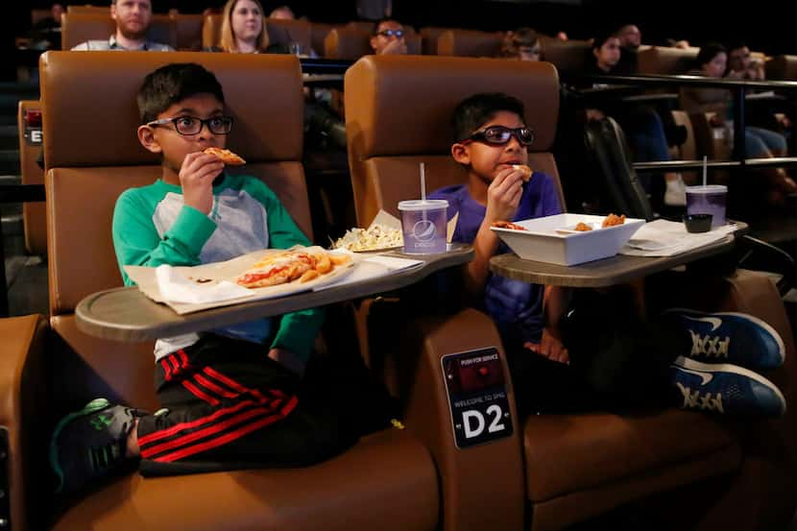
[request] The point at column 749, row 372 and the pizza on tray located at column 289, row 268: which is further from the camera?
a: the point at column 749, row 372 b: the pizza on tray located at column 289, row 268
[reply] a
[request] The dark sunglasses-style 3d glasses located at column 501, row 135 and the cardboard food container located at column 566, row 239: which is further from the camera?
a: the cardboard food container b: the dark sunglasses-style 3d glasses
[reply] b
[request] The black and green sneaker located at column 90, row 444 and the point at column 128, row 372: which is further from the camera?
a: the point at column 128, row 372 b: the black and green sneaker located at column 90, row 444
[reply] a
